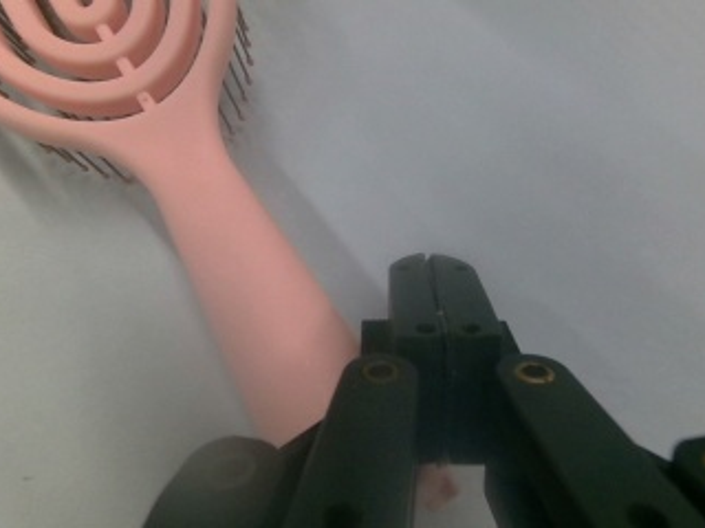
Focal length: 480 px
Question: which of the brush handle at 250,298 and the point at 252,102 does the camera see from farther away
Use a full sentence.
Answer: Between the brush handle at 250,298 and the point at 252,102, the one lying at greater depth is the point at 252,102.

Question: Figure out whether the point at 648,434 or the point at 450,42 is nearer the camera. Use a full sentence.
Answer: For the point at 450,42 versus the point at 648,434, closer to the camera is the point at 648,434.

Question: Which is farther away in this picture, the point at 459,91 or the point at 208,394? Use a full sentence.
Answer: Of the point at 459,91 and the point at 208,394, the one with the larger depth is the point at 459,91.

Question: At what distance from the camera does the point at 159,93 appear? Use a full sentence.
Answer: The distance between the lens and the point at 159,93 is 118 mm.

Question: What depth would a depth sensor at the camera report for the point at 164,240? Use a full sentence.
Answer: The estimated depth of the point at 164,240 from the camera is 136 mm.

